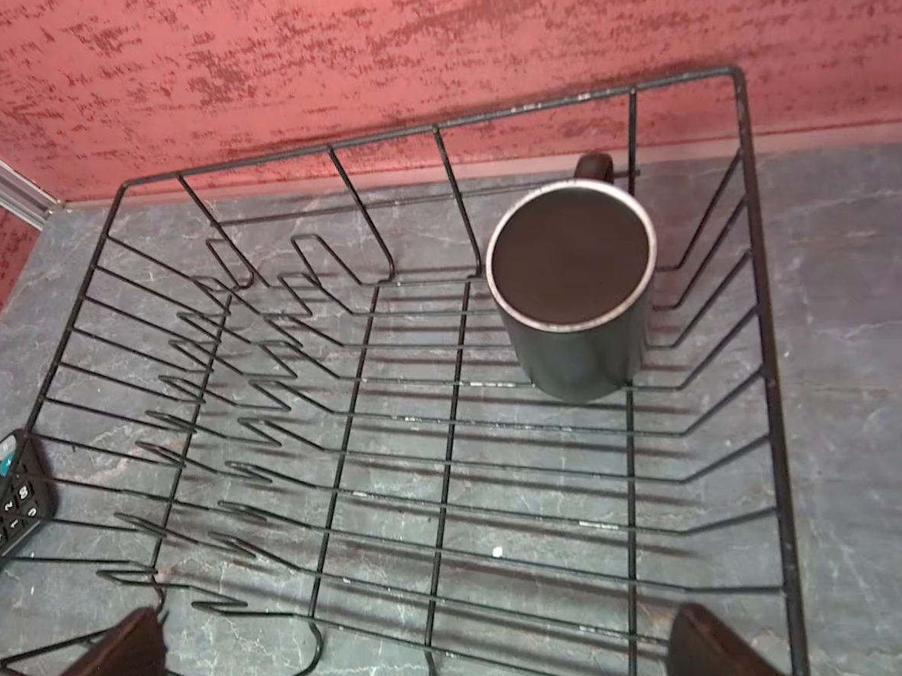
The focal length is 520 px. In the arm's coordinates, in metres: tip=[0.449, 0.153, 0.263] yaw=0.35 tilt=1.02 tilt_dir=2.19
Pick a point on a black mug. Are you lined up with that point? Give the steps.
Black mug: at (573, 245)
Where the gripper would land if lowered straight down: (573, 638)
Offset right in the image ≈ 0.040 m
Offset up in the image ≈ 0.161 m
Image right, in the arm's axes = (cos(yaw), sin(yaw)) = (cos(0.35), sin(0.35)) = (0.939, 0.343)
Image up, in the arm's axes = (-sin(yaw), cos(yaw)) = (-0.343, 0.939)
Move = offset right × image right + offset up × image up = 0.040 × (0.939, 0.343) + 0.161 × (-0.343, 0.939) = (-0.018, 0.165) m
Target = tip + move = (0.449, 0.153) + (-0.018, 0.165) = (0.431, 0.318) m
Length of the move = √((-0.018)² + 0.165²) = 0.166 m
Lined up (within 0.02 m)? 0.166 ≥ 0.02, so no
